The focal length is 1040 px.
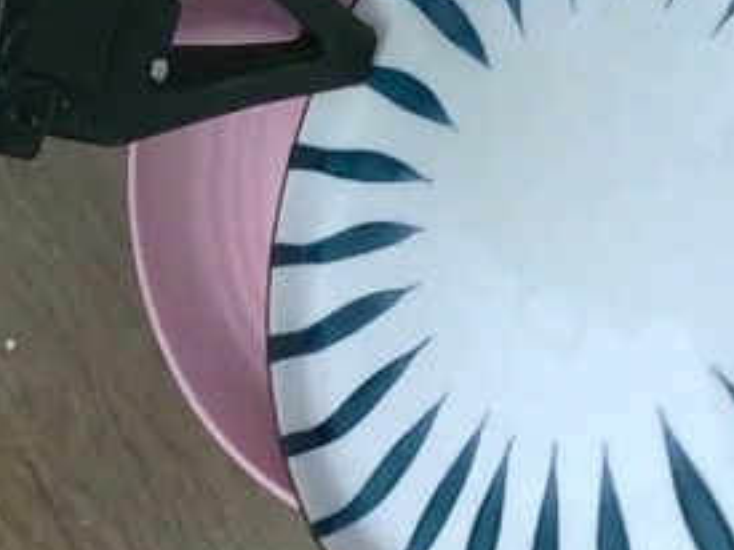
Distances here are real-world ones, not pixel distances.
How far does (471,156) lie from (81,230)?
16.6 centimetres

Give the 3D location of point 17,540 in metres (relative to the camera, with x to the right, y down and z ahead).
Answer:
(-0.124, 0.096, 0.384)

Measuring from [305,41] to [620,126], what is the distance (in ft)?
0.31

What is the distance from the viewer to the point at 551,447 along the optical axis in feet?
0.74

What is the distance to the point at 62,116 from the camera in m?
0.24

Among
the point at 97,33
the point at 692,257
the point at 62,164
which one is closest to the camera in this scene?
the point at 692,257

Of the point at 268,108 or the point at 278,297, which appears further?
the point at 268,108

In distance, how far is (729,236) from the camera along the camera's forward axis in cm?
20.3

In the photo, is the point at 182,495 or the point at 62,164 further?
the point at 62,164

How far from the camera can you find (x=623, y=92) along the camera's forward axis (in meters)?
0.23

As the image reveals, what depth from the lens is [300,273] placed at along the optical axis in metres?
0.29

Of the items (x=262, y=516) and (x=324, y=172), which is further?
(x=262, y=516)

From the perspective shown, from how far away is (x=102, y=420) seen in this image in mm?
362

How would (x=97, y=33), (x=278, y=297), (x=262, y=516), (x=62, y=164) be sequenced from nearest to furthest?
(x=97, y=33), (x=278, y=297), (x=262, y=516), (x=62, y=164)

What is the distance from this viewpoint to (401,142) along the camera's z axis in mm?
279

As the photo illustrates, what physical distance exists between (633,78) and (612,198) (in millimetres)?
27

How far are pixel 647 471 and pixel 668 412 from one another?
1.3 cm

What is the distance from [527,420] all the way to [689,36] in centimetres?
9.1

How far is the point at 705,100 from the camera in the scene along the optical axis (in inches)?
8.34

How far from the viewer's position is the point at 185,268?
0.32 m

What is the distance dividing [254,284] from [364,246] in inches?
2.23

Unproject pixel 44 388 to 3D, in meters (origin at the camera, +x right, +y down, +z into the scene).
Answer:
(-0.112, 0.040, 0.379)

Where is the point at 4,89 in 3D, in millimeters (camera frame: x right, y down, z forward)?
(-73, -37, 225)
